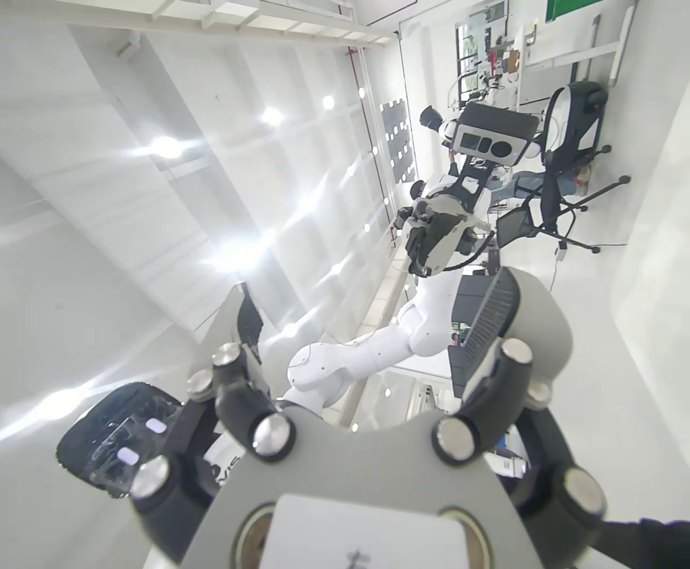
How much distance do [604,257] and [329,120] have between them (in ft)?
16.17

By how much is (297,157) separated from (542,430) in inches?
195.96

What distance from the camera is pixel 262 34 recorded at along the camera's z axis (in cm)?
381.5

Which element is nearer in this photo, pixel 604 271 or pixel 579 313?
pixel 604 271

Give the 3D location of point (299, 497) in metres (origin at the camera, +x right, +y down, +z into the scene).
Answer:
(-0.014, 0.047, 0.049)

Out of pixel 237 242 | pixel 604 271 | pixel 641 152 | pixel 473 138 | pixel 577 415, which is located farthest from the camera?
pixel 237 242

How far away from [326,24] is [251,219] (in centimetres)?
365.3

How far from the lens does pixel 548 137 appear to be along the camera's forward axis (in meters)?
2.29

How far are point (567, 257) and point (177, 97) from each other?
528.8cm

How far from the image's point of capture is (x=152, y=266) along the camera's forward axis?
3.15m

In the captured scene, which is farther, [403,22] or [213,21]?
[403,22]

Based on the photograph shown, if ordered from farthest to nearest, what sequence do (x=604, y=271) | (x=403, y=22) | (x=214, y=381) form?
(x=403, y=22), (x=604, y=271), (x=214, y=381)

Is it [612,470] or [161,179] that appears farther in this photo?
[161,179]

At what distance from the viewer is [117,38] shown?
9.374 ft

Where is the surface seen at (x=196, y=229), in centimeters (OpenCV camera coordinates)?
(-246.9, -53.9, 349.5)

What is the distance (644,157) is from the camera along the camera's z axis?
1464 millimetres

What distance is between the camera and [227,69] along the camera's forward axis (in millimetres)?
3531

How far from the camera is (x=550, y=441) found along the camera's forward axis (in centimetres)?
6.3

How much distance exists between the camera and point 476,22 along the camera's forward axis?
181.52 inches

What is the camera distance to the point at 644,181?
1467 millimetres

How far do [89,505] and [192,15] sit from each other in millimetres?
6038

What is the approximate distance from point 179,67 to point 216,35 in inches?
31.47

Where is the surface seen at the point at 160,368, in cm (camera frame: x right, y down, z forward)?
(-284.9, 141.6, 333.6)
